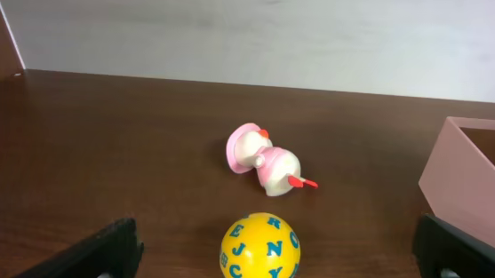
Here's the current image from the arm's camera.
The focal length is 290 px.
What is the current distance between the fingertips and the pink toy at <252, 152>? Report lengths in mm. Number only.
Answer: 256
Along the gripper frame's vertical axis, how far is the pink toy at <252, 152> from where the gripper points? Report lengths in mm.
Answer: 106 down
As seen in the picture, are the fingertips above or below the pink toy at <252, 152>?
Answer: below
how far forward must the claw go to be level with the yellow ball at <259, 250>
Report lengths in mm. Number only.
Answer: 88
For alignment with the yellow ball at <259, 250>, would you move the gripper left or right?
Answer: left
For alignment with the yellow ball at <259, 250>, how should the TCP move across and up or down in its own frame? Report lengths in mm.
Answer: 15 left; 109 down
